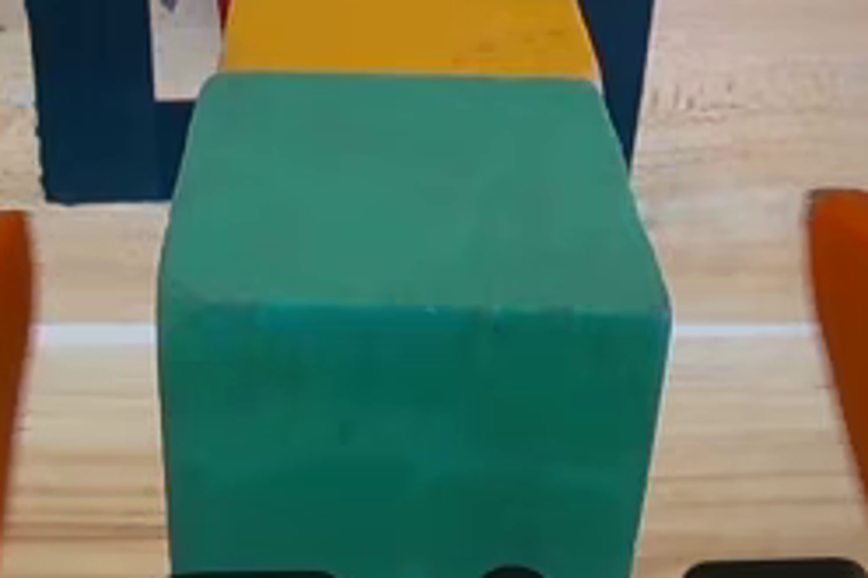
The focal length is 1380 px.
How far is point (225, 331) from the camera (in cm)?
10.9
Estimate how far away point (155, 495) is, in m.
0.28
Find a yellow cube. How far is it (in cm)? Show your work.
Position in the image: (491, 8)
Edges: (233, 5), (579, 12)
Apparent size = sqrt((579 - 233)**2 + (12 - 5)**2) = 346 px
Actual size ~ 3.9 cm
Depth = focal length * actual size / apparent size = 1380 * 3.9 / 346 = 15.6 cm
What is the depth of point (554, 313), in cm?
10.8
